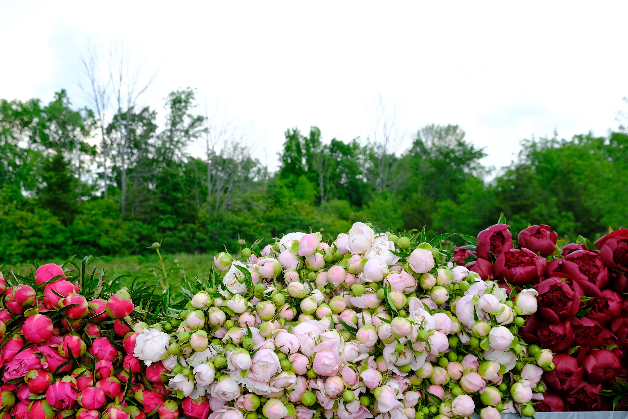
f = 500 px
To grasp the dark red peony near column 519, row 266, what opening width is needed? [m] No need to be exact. 0.08 m
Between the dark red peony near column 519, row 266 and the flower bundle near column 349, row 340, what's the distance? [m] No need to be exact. 0.31 m
